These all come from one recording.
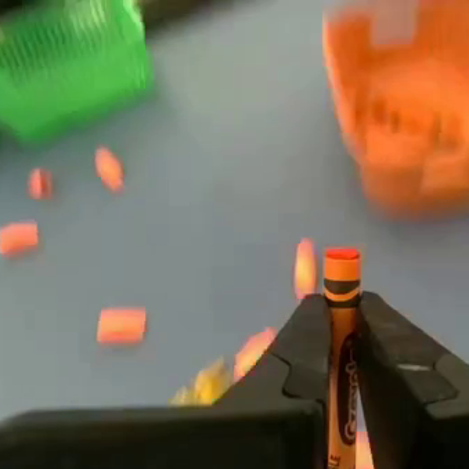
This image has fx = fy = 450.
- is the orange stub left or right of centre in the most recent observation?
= left
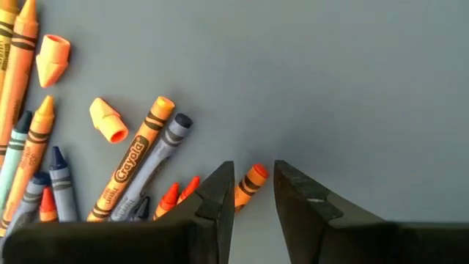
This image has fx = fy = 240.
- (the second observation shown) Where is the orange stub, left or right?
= left
